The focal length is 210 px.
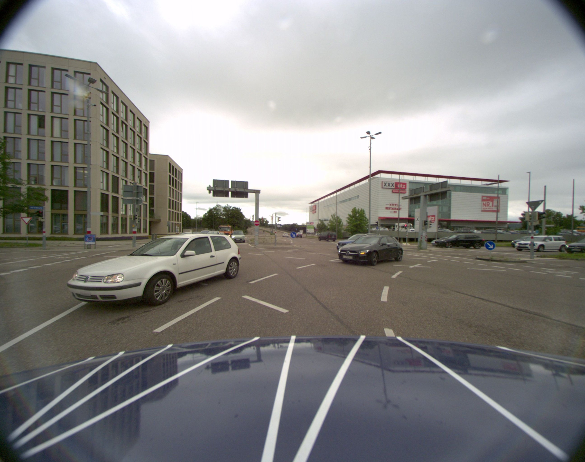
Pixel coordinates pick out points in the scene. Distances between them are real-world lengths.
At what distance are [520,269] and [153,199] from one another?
77077mm

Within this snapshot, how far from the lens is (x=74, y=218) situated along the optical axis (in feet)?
100

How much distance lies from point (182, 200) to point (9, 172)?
178 feet

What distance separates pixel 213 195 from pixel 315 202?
4473 centimetres

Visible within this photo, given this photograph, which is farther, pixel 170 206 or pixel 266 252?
pixel 170 206

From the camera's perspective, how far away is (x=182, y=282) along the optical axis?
15.5ft

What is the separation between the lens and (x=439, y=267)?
401 inches

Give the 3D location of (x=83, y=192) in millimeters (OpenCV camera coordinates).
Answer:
(-31607, -6169, 30892)

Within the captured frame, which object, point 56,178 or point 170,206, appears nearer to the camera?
point 56,178

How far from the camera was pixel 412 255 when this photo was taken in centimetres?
1615

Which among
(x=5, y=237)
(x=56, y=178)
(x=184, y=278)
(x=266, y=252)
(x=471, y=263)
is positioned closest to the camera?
(x=184, y=278)

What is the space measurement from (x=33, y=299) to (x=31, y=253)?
54.3 feet

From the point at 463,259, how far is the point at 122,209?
4882cm

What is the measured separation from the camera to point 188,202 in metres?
66.7

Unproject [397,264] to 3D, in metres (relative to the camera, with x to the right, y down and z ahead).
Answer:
(5.72, 1.69, 11.29)

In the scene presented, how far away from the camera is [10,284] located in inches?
249

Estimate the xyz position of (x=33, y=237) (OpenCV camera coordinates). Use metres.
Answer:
(-34.13, 0.57, 26.92)

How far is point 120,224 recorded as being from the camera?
36.7 m

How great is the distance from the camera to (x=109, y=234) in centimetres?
3376

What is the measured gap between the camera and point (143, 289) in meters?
3.89

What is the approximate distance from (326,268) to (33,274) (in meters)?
11.4

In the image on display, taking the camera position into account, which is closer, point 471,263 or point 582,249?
point 471,263

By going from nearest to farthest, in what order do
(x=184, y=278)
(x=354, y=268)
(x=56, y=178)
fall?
(x=184, y=278)
(x=354, y=268)
(x=56, y=178)
